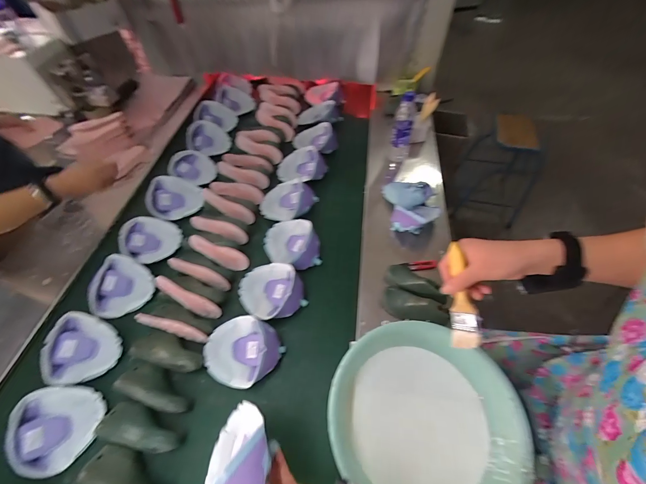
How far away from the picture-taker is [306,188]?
884 millimetres

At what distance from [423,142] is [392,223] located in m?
0.439

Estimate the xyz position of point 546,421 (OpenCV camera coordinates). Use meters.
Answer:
(0.379, 0.304, 0.477)

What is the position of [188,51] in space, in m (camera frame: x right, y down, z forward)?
(-0.523, -0.740, 1.093)

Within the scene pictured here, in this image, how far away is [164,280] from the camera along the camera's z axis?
67.7 centimetres

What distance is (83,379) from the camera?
624 mm

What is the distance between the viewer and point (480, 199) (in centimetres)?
172.2

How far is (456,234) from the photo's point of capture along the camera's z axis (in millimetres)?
1683

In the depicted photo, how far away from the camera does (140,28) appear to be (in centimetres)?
101.7

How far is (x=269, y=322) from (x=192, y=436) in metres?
0.274

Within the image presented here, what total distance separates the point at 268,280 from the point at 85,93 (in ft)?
3.205

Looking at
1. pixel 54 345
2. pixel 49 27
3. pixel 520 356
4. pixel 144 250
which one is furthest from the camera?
pixel 49 27

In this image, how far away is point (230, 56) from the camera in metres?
1.120

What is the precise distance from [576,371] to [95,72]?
1.534 meters

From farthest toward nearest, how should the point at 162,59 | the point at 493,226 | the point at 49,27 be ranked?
the point at 493,226 → the point at 162,59 → the point at 49,27

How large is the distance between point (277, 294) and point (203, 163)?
588 millimetres

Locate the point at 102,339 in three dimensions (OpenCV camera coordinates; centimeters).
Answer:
(-51.6, 22.8, 65.7)

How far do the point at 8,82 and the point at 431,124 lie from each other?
1513mm

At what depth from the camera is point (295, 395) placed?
635 mm

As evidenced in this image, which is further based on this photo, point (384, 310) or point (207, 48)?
point (207, 48)

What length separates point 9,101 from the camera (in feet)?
3.416

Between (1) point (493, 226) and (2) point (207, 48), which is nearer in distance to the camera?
(2) point (207, 48)

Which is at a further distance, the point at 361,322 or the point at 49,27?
the point at 49,27
